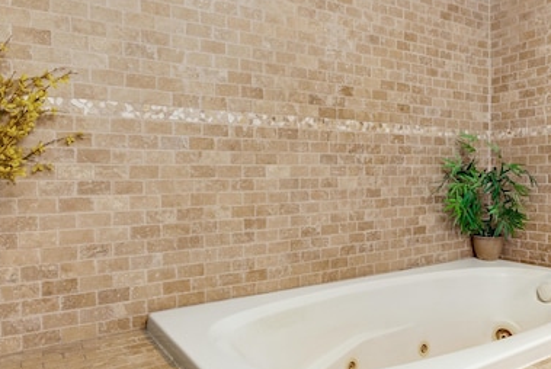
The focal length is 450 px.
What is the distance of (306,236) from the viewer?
2.56m

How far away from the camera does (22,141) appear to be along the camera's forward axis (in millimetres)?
1928

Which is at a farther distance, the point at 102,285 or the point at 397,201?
the point at 397,201

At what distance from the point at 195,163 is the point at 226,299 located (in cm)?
70

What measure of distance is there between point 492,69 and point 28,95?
303 centimetres

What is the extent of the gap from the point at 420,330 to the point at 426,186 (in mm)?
989

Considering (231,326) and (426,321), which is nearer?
(231,326)

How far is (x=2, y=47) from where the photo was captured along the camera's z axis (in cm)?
187

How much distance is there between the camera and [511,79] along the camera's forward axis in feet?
10.5

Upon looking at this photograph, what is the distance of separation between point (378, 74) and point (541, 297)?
64.9 inches

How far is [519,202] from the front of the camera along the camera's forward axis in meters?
3.11

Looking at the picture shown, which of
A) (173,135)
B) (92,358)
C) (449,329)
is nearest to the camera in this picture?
(92,358)

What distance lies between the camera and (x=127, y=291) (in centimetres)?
211

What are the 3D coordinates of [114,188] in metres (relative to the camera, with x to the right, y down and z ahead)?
(-0.71, 0.02, 2.08)

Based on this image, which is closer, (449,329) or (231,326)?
(231,326)

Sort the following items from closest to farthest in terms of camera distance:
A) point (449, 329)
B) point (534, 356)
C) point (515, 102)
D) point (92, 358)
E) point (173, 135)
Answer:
point (534, 356) < point (92, 358) < point (173, 135) < point (449, 329) < point (515, 102)

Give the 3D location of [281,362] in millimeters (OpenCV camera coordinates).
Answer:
(32, 807, 2046)

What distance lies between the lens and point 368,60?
2.76 metres

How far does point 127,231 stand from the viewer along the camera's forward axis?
2.11m

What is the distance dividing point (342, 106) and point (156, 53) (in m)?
1.08

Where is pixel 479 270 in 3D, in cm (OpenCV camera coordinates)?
(131, 56, 280)

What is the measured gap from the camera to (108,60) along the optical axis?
81.7 inches

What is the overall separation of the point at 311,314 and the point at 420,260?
1108 millimetres
